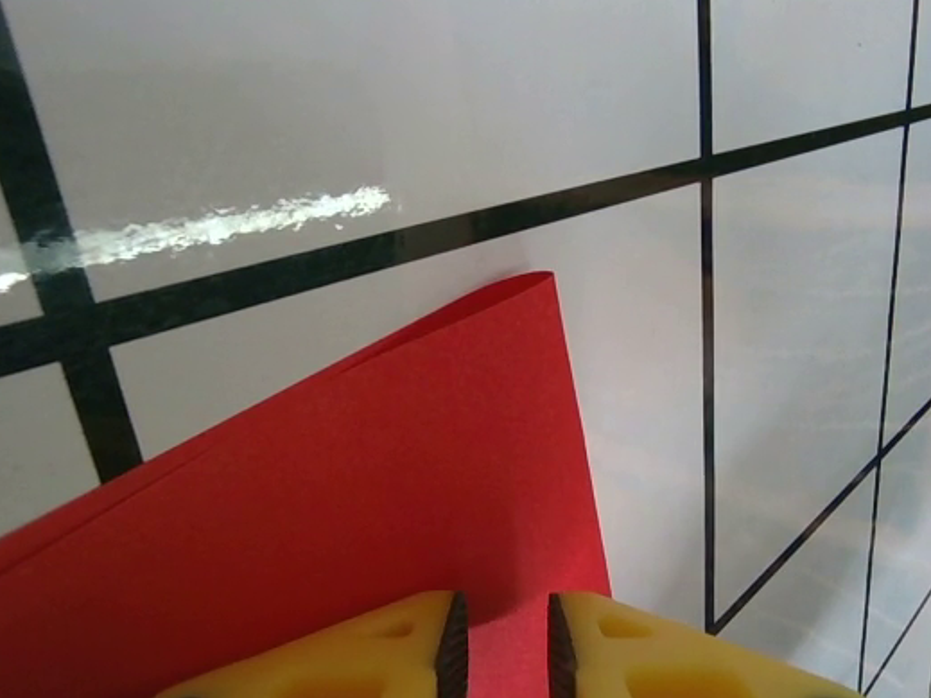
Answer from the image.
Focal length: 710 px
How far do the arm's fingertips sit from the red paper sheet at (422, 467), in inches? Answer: About 1.0in from the red paper sheet.
